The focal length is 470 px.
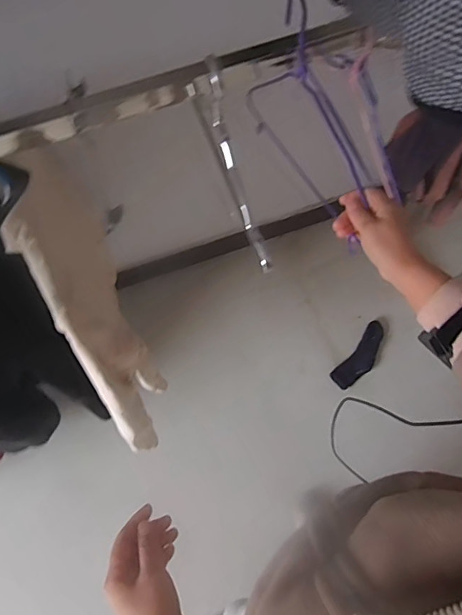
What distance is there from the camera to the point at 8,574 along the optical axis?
1.357 metres

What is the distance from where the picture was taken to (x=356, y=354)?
1.388 m

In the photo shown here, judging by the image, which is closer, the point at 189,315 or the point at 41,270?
the point at 41,270

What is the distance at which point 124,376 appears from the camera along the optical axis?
0.863m

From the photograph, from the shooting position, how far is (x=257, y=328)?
1.591 meters

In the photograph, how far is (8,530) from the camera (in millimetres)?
1353

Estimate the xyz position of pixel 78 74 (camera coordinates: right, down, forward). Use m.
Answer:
(-0.282, -0.432, 0.874)

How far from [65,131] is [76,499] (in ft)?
3.343

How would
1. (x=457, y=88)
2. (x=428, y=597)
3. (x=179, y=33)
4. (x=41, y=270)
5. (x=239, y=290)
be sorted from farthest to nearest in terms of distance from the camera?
(x=239, y=290) > (x=179, y=33) > (x=41, y=270) > (x=457, y=88) > (x=428, y=597)

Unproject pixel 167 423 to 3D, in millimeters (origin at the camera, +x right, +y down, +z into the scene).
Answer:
(-211, 389, 1581)

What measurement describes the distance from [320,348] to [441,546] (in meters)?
1.287

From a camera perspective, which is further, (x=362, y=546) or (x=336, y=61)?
(x=336, y=61)

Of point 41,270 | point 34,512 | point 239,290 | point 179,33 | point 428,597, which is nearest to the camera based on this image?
point 428,597

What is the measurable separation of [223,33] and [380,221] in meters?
0.530

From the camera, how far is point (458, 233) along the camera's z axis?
1.252 m

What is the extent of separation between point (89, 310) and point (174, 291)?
0.934m

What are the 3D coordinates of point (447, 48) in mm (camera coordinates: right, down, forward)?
(130, -155, 278)

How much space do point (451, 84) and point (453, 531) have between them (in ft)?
0.861

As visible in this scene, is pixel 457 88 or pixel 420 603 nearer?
pixel 420 603

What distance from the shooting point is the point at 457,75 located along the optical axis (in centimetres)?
28.2

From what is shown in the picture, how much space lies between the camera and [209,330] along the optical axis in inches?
63.77

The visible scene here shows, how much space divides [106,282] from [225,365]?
0.699m

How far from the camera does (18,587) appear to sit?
4.454 ft
